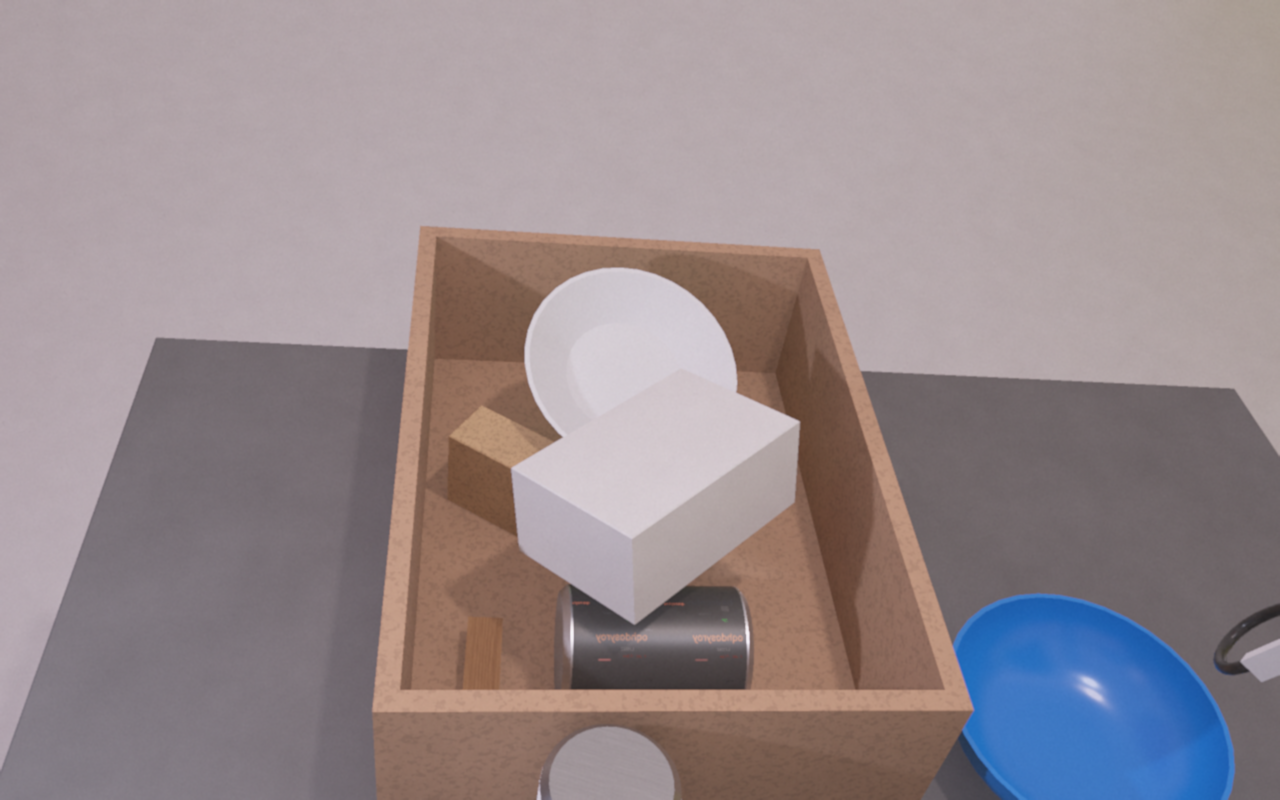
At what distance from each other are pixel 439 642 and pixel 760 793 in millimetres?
218

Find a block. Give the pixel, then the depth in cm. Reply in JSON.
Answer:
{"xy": [483, 653], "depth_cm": 68.8}

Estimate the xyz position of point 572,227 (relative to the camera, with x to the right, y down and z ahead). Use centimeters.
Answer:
(-12.7, -32.5, 215.9)

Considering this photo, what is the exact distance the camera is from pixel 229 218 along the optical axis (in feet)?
6.70

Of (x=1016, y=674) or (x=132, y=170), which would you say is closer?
(x=1016, y=674)

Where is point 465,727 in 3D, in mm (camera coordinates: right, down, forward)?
(-85, 159, 555)

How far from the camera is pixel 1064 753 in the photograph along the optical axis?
27.89 inches

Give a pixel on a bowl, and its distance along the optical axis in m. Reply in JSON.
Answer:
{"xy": [1086, 707], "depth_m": 0.735}

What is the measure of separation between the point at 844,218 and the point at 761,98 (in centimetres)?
48.5

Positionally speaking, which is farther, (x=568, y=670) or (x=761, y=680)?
(x=761, y=680)

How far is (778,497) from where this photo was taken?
0.69 metres

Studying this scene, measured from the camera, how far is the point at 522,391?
88.7 cm

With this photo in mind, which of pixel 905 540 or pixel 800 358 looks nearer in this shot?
pixel 905 540

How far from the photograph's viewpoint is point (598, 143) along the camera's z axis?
2396 millimetres

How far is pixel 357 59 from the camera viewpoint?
2527 millimetres

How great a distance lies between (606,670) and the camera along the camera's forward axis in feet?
2.11

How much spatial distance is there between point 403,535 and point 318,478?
0.673ft

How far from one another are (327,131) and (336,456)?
64.54 inches

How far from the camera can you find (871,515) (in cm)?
70.7
